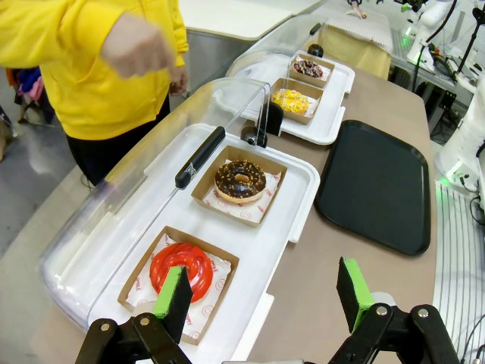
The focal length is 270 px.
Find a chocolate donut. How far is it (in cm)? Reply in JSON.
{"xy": [239, 178], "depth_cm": 49.8}
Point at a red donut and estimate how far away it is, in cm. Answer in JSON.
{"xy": [184, 254], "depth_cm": 38.6}
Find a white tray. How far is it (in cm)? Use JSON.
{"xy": [258, 246], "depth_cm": 44.6}
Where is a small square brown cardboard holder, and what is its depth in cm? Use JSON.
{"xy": [177, 235], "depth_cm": 41.6}
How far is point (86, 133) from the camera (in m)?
0.578
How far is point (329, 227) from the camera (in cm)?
48.1
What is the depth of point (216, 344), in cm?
34.0
